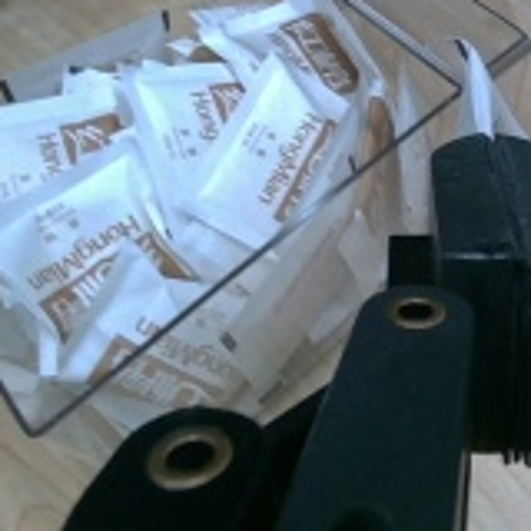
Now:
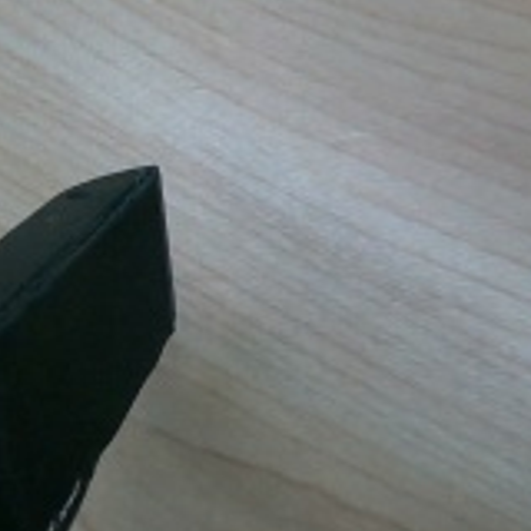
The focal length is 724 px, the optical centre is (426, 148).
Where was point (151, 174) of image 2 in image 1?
on the gripper
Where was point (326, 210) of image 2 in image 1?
out of view
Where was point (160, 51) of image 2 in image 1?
out of view
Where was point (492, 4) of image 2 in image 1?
out of view
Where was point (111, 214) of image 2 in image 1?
on the gripper
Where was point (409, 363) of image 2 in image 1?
out of view
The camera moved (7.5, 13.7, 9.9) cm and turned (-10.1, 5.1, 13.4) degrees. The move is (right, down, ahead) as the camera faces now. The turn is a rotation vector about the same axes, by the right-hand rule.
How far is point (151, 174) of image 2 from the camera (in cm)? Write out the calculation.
Match in image 1: it moves with the camera, so can't triangulate
Depth by eye ~ 8.6 cm
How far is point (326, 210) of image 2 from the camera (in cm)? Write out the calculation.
Match in image 1: out of view, so can't triangulate
Depth by eye ~ 11.9 cm
